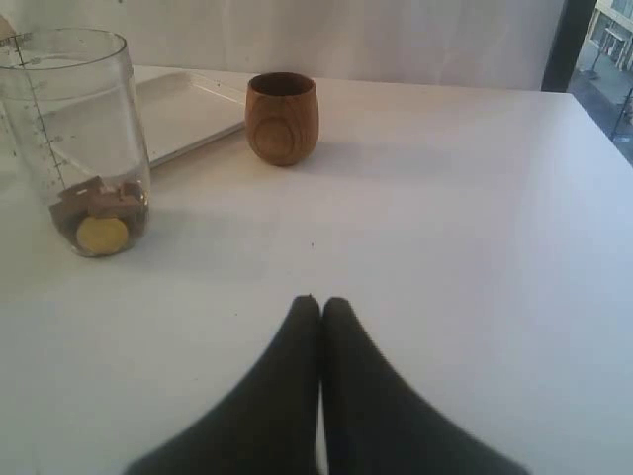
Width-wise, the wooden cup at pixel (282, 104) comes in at 73 mm.
